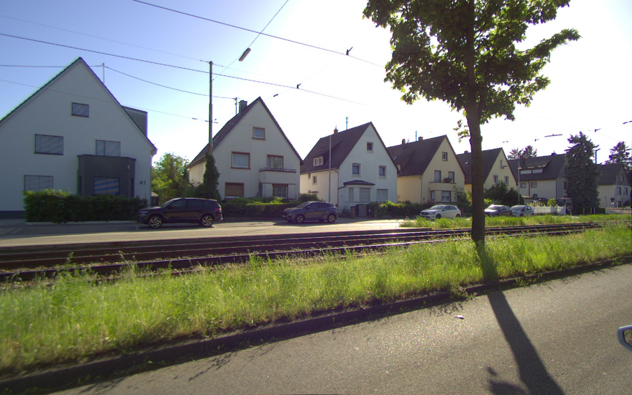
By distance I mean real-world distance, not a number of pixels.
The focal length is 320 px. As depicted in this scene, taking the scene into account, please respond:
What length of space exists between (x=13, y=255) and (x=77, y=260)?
214cm

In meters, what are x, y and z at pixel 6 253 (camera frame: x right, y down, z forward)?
(-8.20, 1.36, 8.51)

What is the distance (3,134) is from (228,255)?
24.0 m

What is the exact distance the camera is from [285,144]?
3287cm

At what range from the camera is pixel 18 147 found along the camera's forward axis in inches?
880

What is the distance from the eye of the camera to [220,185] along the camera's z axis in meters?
29.5

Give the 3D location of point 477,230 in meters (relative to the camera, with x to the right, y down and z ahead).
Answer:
(3.84, 0.70, 7.80)

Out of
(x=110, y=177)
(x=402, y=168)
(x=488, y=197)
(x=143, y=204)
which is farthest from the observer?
(x=402, y=168)

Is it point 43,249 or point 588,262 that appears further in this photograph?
point 43,249

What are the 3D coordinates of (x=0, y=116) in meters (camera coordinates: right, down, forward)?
(-21.40, -5.37, 21.79)

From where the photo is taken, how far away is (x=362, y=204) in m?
33.0

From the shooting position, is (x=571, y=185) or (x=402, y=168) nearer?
(x=402, y=168)

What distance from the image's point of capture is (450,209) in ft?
100

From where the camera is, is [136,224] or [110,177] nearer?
[136,224]

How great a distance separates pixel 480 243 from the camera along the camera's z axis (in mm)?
7379

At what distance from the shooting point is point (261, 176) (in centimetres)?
3077

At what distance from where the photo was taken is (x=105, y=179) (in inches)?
940

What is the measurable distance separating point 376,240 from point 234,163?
2100cm

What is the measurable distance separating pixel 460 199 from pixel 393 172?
8.40m

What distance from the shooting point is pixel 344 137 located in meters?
40.2

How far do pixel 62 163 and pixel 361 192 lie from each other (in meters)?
26.9

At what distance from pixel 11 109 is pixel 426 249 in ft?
93.3

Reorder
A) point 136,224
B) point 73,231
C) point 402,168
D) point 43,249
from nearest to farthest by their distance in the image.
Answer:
point 43,249, point 73,231, point 136,224, point 402,168
